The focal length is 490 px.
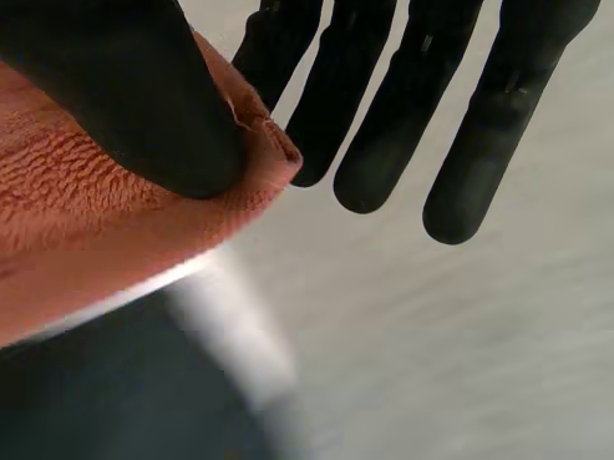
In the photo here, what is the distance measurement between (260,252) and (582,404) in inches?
15.97

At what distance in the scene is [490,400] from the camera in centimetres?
57.4

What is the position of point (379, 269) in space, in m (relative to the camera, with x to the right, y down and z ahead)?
(0.084, 0.046, 0.572)

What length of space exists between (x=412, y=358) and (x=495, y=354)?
92mm

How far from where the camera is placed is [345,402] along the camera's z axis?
61.4cm

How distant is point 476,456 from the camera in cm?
58.7

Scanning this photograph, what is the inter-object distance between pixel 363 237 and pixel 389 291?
2.75 inches

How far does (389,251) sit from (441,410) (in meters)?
0.204

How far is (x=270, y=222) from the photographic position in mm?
587

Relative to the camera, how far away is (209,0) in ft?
1.805

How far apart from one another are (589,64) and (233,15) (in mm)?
377

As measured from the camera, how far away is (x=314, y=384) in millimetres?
619

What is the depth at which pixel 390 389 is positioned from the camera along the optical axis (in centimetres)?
59.7

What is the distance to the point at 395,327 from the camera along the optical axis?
58.1 centimetres

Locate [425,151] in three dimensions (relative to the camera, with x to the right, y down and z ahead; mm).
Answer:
(129, -86, 538)

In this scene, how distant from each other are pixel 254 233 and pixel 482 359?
0.994ft

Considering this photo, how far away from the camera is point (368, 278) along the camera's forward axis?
0.576m

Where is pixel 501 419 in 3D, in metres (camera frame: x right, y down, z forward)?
(0.227, 0.221, 0.575)
